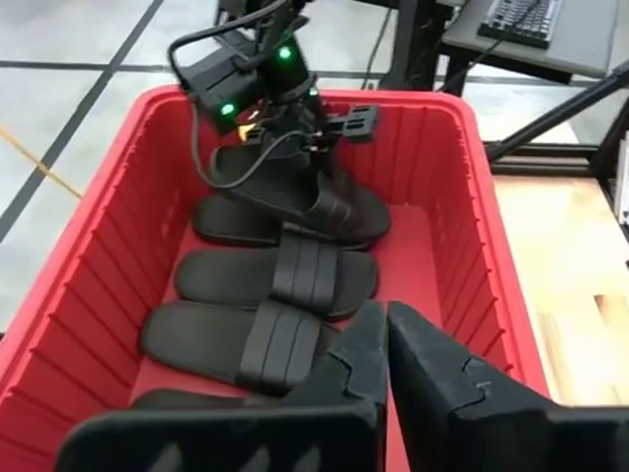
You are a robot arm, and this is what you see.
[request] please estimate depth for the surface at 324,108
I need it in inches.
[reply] Roughly 20.8 inches from the viewpoint.
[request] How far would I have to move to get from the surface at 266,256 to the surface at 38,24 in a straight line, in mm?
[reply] roughly 3423 millimeters
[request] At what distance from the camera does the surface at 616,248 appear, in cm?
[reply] Depth: 63.4 centimeters.
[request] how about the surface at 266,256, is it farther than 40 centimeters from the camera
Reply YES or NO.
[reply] YES.
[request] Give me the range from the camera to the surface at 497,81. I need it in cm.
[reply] The surface at 497,81 sits about 238.0 centimeters away.
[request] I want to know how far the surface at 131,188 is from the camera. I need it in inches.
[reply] The surface at 131,188 sits about 20.2 inches away.
